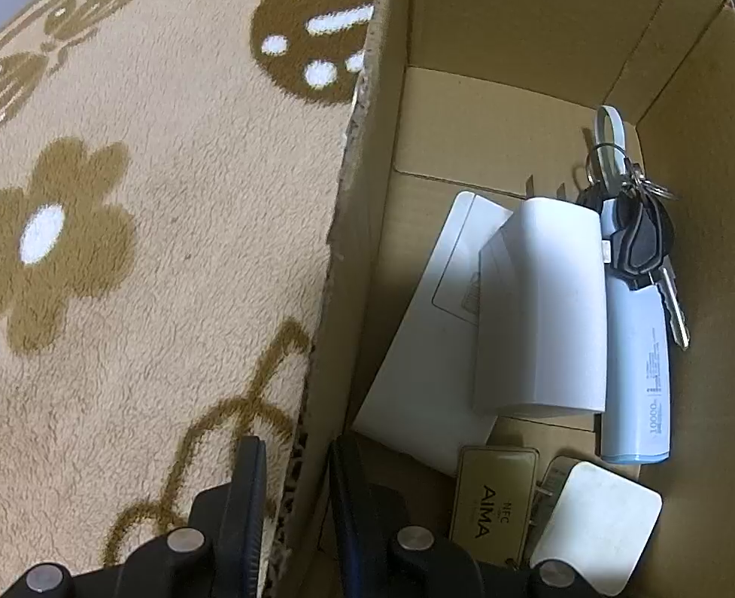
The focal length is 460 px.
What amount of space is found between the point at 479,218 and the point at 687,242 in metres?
0.10

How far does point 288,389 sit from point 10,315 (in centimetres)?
15.0

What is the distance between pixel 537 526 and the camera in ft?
0.49

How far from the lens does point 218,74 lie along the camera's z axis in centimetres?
22.7

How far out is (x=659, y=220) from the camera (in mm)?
156

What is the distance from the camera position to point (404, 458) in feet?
0.55

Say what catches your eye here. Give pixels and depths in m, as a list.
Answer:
- white rounded square (599,529): 0.144 m
- pale blue power bank (638,367): 0.159 m
- gold tag (493,503): 0.154 m
- blanket (39,367): 0.176 m
- flat white card (422,321): 0.172 m
- white block (542,307): 0.123 m

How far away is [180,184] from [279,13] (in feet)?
0.43

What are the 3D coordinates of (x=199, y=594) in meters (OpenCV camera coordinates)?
(-0.026, 0.049, 0.061)

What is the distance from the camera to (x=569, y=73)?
0.662 feet

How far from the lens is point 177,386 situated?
178 mm

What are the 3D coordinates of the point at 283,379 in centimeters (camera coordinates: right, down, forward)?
(-3.3, 3.2, 17.9)

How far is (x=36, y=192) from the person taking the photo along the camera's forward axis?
0.681 ft

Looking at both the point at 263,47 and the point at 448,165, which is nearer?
the point at 448,165

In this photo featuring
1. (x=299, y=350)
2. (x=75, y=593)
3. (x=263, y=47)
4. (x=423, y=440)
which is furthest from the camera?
(x=263, y=47)

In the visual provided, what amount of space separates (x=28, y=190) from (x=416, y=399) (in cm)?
23.6

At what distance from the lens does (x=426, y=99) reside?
0.714ft

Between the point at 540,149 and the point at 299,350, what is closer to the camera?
the point at 299,350
